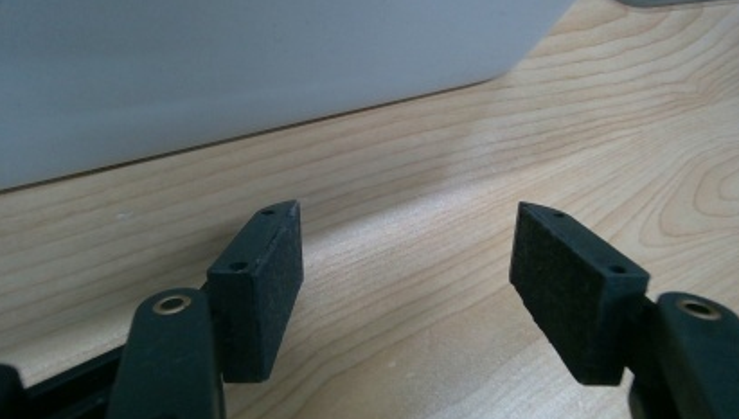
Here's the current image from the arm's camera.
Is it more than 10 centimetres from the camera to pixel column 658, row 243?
yes
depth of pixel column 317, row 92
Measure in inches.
Roughly 4.8 inches from the viewpoint.
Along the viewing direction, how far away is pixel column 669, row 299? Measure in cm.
Estimated at 6.6 centimetres.
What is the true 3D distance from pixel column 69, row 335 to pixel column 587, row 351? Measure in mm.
Best guess: 116 millimetres.
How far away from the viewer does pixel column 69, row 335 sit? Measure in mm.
Looks like 95 millimetres.
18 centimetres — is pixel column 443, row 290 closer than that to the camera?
yes
